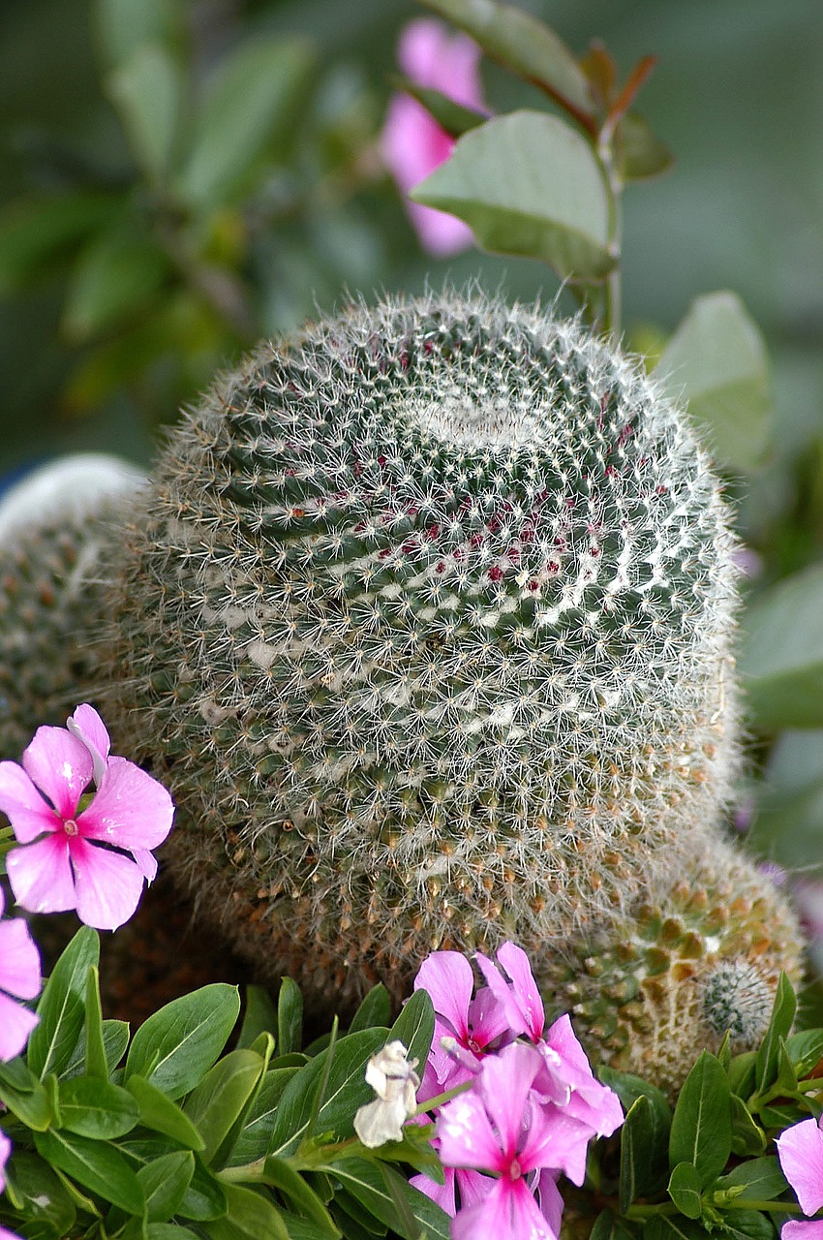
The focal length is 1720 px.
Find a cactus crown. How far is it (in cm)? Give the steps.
Position in the image: (428, 635)
Edges: (353, 987), (502, 308)
Size in pixels = √((502 − 353)² + (987 − 308)²) = 695 px
Real size ≈ 14.2 cm
Depth = focal length × real size ÷ size in pixels = 1720 × 14.2 ÷ 695 = 35.1 cm
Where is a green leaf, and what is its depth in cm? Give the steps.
Position in the image: (528, 194)
Edges: (454, 149), (607, 238)
Size in pixels = √((607 − 454)² + (238 − 149)²) = 177 px
Real size ≈ 4.1 cm
Depth = focal length × real size ÷ size in pixels = 1720 × 4.1 ÷ 177 = 39.8 cm
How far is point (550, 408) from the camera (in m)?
0.364
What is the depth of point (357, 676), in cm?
34.0
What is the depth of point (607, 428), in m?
0.361
